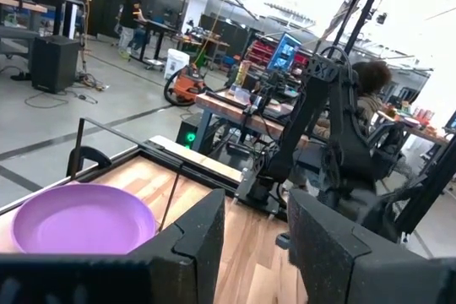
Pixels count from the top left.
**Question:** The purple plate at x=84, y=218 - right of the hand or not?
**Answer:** No

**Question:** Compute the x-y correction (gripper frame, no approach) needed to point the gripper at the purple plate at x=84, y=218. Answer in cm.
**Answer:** 26.5 to the left, then 20.2 down

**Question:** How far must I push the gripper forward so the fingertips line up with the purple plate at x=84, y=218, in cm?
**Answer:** 29.6

